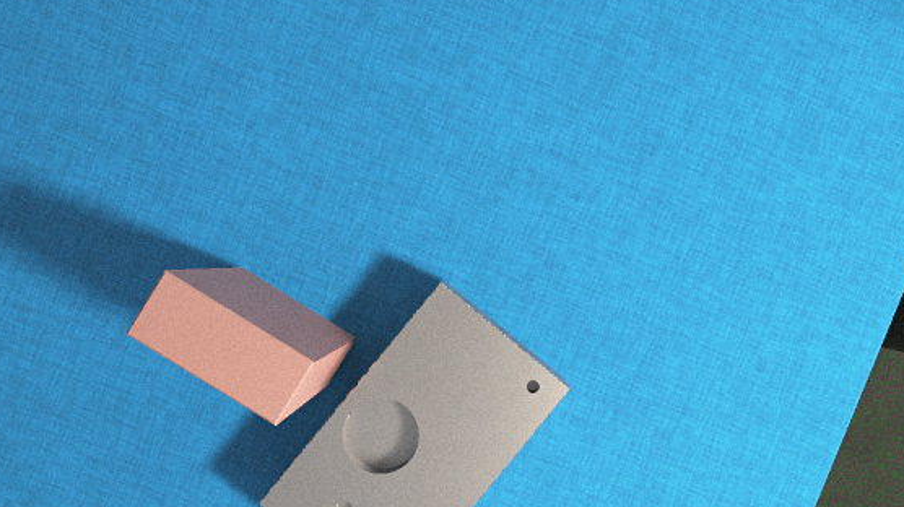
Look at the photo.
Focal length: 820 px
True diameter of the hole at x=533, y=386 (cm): 0.6
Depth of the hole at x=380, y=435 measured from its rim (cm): 1.0
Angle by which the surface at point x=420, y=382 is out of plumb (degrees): 90
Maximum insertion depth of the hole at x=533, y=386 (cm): 0.7
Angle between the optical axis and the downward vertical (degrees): 3
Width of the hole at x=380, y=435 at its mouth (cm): 3.4
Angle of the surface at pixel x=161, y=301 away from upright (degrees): 90
